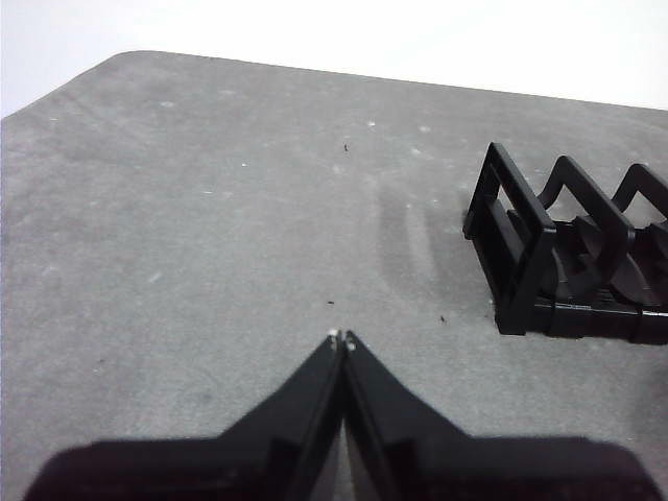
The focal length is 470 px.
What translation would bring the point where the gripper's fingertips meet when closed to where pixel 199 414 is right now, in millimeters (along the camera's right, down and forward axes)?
(-68, 51, 95)

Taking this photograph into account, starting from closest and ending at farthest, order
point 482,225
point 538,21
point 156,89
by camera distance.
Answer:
point 482,225 < point 156,89 < point 538,21

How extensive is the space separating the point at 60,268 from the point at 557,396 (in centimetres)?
30.5

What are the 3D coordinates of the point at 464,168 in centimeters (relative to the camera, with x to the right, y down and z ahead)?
(12.7, -8.5, 48.9)

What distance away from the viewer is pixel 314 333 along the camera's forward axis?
0.915ft

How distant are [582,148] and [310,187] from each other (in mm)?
356

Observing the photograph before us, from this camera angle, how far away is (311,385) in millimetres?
97

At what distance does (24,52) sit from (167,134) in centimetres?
40.1

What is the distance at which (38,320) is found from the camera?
263mm

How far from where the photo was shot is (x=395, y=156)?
49.5 centimetres

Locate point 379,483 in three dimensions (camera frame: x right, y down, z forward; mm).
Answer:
(6, 38, 78)

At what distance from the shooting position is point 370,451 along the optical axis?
0.084m

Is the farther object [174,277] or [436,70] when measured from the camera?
[436,70]

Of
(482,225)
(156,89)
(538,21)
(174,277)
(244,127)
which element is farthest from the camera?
(538,21)

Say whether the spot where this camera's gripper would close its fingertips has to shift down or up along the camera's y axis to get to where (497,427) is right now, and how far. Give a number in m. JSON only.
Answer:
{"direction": "down", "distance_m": 0.062}

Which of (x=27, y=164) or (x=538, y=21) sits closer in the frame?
(x=27, y=164)

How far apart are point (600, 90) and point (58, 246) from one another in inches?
29.97

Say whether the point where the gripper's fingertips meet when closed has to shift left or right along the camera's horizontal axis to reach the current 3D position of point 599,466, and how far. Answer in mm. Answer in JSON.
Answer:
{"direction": "right", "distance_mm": 29}

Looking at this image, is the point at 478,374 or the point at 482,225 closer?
the point at 478,374

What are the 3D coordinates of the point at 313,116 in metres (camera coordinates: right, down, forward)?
(-0.033, -0.160, 0.562)

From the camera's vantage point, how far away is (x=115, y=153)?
42.9 centimetres

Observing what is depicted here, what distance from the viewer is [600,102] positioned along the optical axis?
731 mm

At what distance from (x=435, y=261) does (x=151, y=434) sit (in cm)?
22.0

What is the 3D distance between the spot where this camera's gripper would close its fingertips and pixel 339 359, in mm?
22

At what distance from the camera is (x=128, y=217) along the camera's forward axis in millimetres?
351

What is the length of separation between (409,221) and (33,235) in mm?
274

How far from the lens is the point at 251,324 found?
10.96 inches
